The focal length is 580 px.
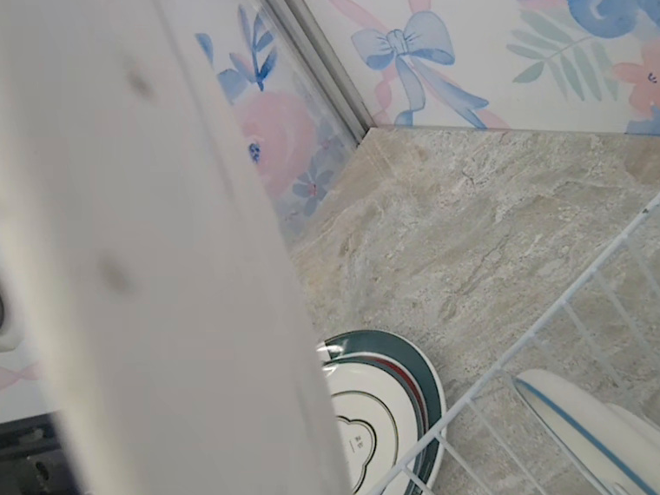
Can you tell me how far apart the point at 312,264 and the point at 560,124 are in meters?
0.300

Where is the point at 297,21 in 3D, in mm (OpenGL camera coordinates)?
(-39, 245, -714)

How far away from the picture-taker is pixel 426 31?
625 mm

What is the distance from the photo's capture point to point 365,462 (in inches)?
17.90

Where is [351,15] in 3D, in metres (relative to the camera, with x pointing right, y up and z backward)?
(0.024, 0.241, -0.679)

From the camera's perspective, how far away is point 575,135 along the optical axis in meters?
0.569

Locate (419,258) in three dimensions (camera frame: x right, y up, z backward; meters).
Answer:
(0.088, -0.013, -0.582)

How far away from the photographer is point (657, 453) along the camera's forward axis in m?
0.171

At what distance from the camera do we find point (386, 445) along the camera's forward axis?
17.86 inches

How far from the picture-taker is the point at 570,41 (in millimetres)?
524

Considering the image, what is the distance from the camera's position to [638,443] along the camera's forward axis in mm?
174

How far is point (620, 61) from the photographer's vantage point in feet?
1.663

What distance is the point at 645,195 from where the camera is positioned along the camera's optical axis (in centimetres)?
47.9

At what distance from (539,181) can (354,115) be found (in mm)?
306
